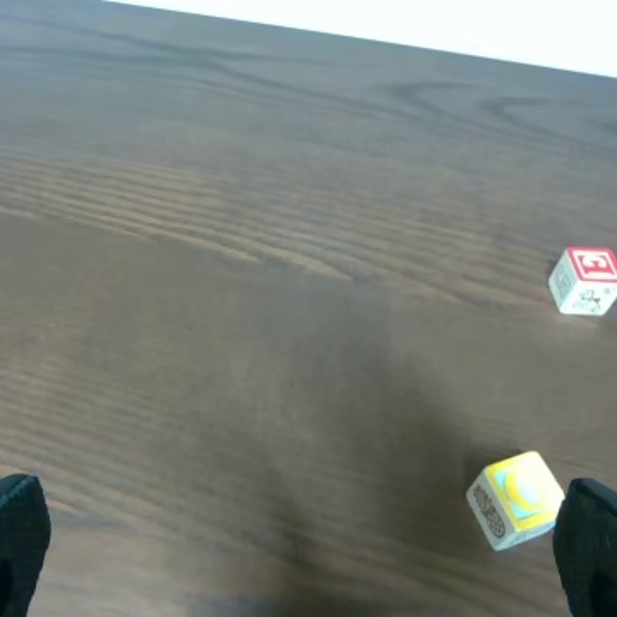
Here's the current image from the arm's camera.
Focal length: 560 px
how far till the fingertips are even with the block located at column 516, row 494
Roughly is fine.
11 centimeters
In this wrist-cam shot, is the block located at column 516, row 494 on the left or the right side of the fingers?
right
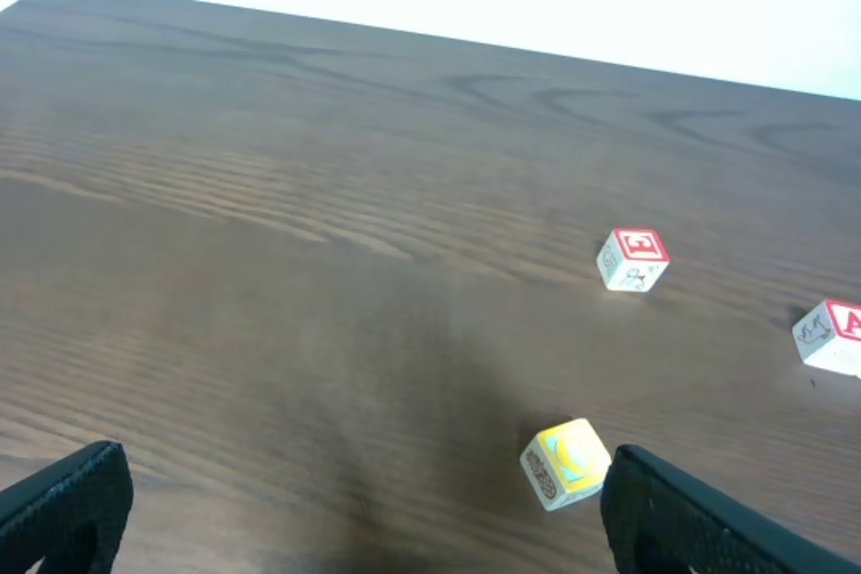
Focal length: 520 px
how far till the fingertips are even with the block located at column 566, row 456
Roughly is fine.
11 centimeters
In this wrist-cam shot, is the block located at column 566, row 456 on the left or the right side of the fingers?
right
